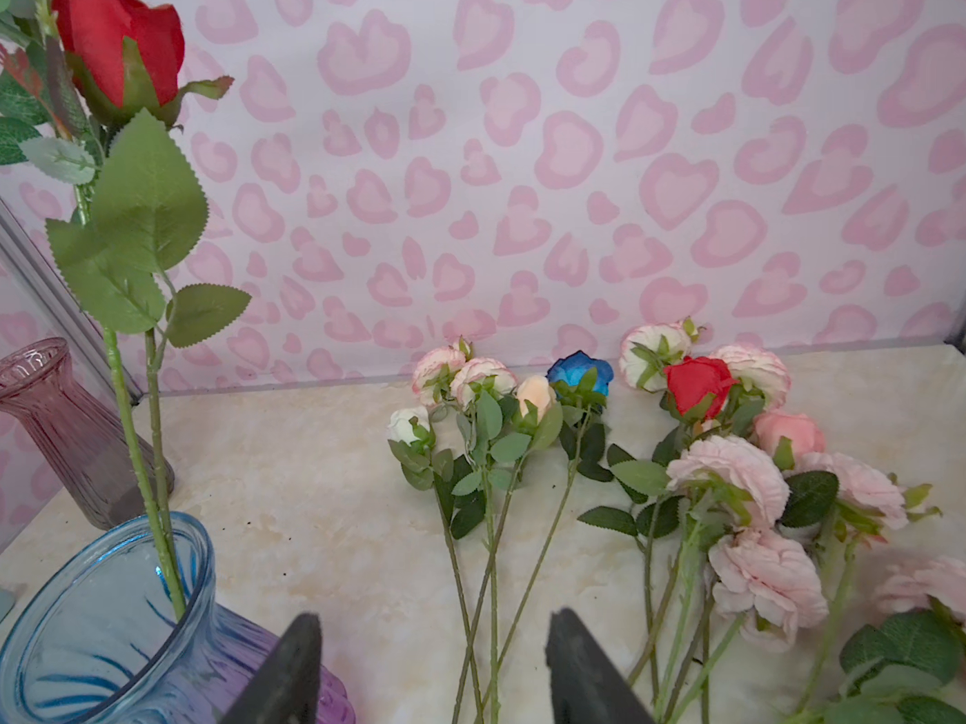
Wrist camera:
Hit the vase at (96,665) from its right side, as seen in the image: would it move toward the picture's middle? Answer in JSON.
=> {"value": "no"}
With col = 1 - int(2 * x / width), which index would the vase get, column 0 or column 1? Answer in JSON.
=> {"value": "column 1"}
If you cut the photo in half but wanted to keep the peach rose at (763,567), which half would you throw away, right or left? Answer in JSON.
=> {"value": "left"}
